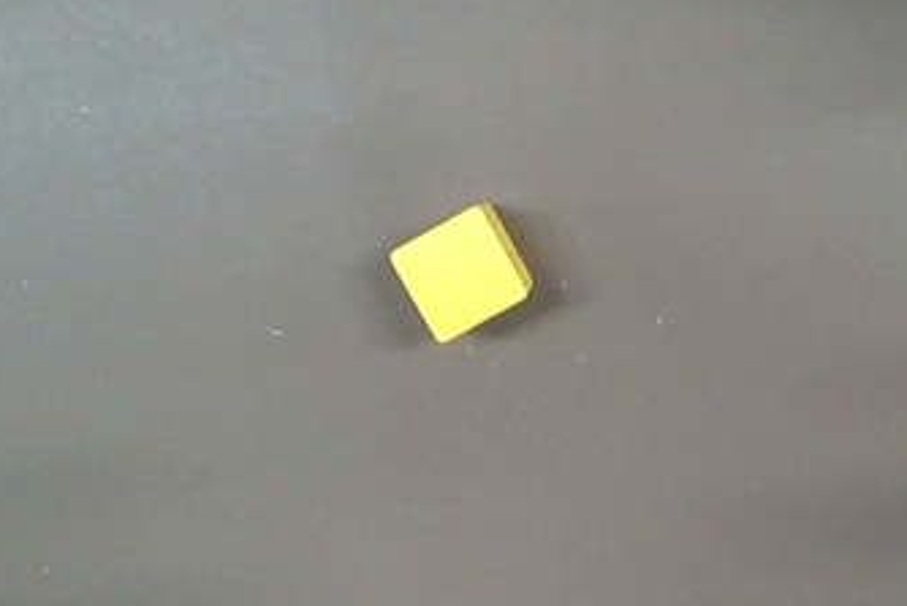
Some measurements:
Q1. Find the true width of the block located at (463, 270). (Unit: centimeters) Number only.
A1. 5

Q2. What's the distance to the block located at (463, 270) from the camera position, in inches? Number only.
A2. 20

